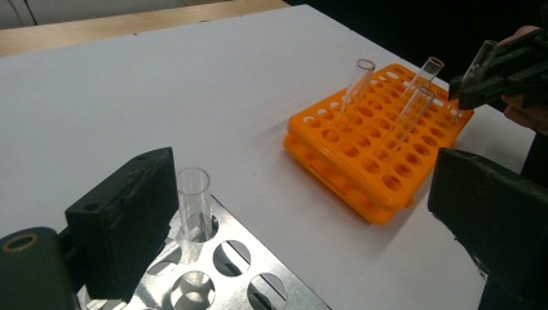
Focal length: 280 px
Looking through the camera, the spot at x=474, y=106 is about 28.3 centimeters away.
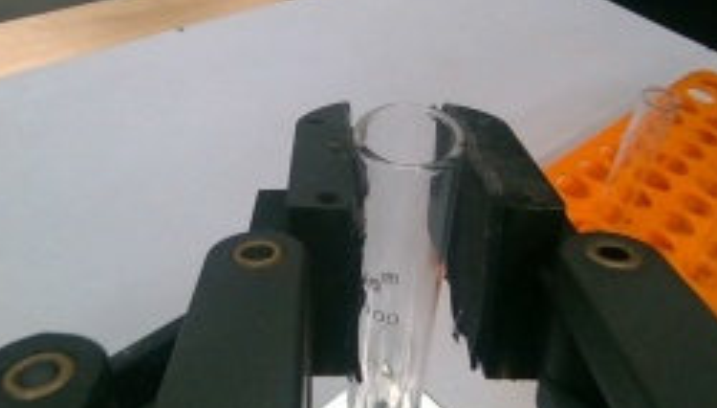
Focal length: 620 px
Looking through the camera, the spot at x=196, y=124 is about 37.7 centimeters away.
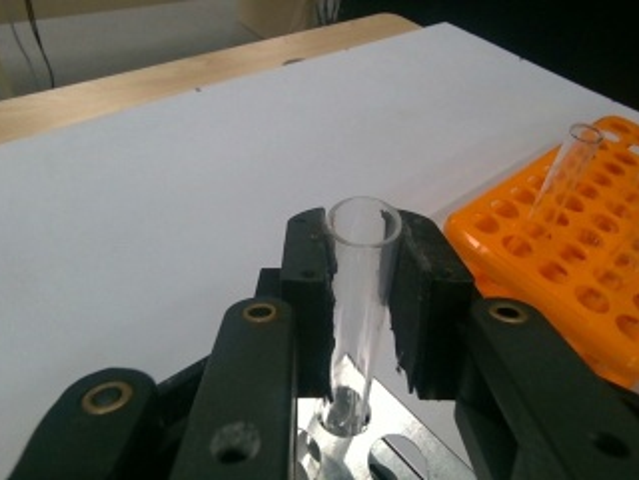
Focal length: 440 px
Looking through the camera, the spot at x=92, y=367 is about 21.9 centimeters away.
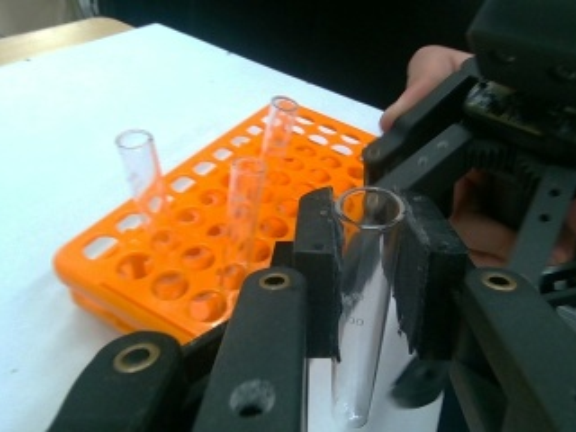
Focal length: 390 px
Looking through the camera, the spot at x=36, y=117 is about 37.2 centimeters away.
